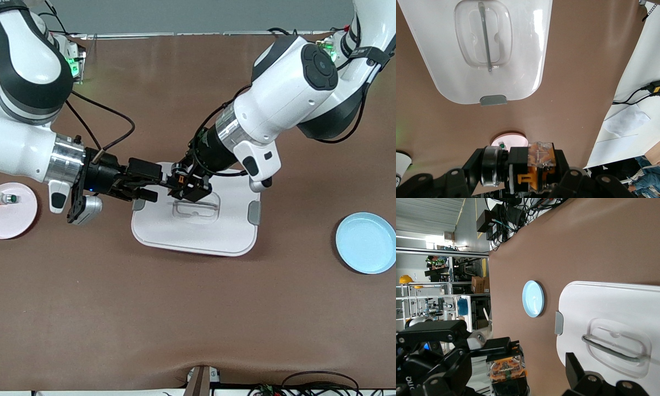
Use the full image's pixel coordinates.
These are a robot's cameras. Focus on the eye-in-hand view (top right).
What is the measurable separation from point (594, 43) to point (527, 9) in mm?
322

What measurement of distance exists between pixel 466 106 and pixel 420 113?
0.16 meters

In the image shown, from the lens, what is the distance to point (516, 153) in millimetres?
139

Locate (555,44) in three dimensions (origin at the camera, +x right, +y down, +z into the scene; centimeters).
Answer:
(8.0, -17.2, 48.9)

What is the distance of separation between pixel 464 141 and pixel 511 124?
0.23m

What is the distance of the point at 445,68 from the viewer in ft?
1.02

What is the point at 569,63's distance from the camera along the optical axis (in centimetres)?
54.7

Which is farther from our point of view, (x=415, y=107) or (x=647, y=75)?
(x=647, y=75)

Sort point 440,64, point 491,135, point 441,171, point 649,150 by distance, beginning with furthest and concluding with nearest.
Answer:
point 649,150
point 441,171
point 491,135
point 440,64

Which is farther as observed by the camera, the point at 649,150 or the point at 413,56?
the point at 649,150

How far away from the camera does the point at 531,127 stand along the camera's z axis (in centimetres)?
75.2

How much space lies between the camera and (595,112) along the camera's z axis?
77.1cm

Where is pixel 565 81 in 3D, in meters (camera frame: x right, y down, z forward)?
(0.136, -0.073, 0.596)

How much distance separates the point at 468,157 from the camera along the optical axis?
2.696ft

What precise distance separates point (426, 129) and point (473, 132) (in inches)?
7.11

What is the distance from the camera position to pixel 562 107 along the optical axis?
0.69 meters

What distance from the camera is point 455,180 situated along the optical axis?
103mm

